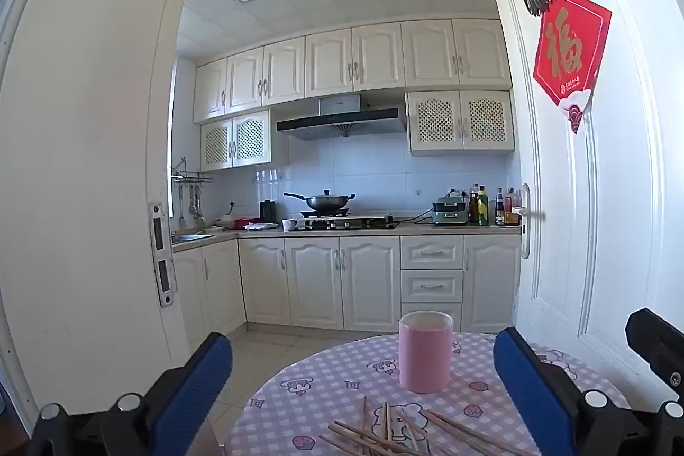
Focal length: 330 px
- What's the distance between the pink cylindrical cup at (x=425, y=358) and the white door at (x=589, y=210)? Tell me briefly.
- It comes to 51.5 centimeters.
- To pick up the pink cylindrical cup at (x=425, y=358), how wide is it across? Tell me briefly.
- 8.0 centimeters wide.
- Of the pink cylindrical cup at (x=425, y=358) and the white door at (x=589, y=210), which sits deeper in the scene? Tell me briefly.
- I'd go with the white door.
